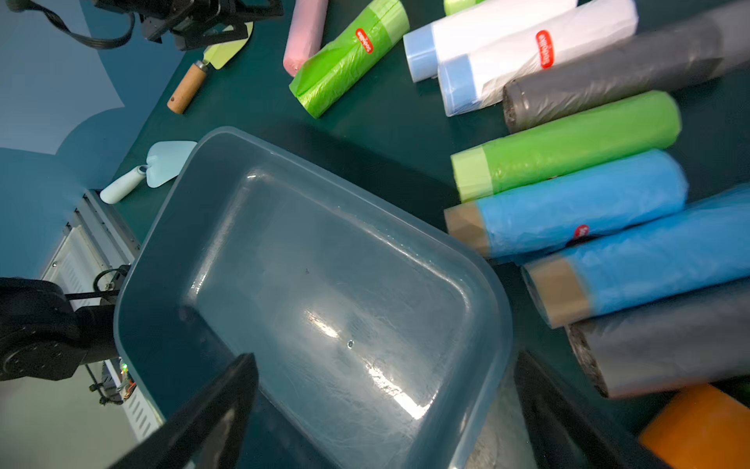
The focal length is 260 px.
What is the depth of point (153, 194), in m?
0.430
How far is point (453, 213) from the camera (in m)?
0.215
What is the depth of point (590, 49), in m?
0.208
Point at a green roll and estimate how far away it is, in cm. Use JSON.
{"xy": [334, 69], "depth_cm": 29.9}
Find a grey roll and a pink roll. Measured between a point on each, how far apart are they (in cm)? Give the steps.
Grey roll: at (668, 59), depth ~ 18.3 cm
Pink roll: at (308, 18), depth ~ 32.6 cm
Difference in the image plane ~ 31.5 cm
Depth difference = 32.6 - 18.3 = 14.3 cm
Distance = sqrt(difference in the image plane**2 + depth difference**2) = sqrt(31.5**2 + 14.3**2) = 34.6 cm
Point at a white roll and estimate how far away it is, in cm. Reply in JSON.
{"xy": [475, 75], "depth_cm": 23.2}
